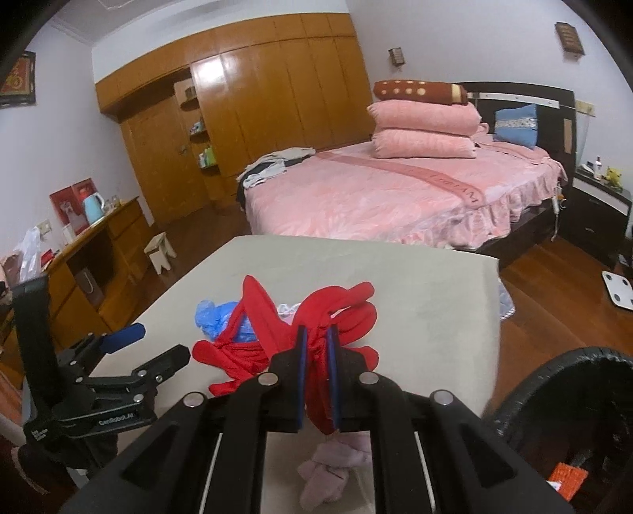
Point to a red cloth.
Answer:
[340,312]

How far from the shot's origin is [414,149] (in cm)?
110.0

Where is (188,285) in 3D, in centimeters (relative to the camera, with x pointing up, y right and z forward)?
(-3.2, -26.7, 46.0)

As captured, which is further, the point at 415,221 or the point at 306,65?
the point at 306,65

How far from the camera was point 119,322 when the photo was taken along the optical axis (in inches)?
44.64

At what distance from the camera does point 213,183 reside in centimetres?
291.9

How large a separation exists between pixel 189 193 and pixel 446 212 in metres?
3.512

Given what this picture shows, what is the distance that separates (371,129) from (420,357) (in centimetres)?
364.1

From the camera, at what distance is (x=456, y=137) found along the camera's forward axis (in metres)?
0.988

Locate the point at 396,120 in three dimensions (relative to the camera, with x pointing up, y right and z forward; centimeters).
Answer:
(79.6, 42.6, 106.6)

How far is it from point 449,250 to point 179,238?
283.9 cm

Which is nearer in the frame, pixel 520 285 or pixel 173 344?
pixel 173 344

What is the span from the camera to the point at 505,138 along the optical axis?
3.744ft

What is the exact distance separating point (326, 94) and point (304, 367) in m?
3.493

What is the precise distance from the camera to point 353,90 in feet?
8.859

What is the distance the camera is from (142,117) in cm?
229.9

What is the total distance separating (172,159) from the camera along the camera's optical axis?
2798mm

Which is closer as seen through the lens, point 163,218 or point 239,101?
point 239,101

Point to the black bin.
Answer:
(573,411)
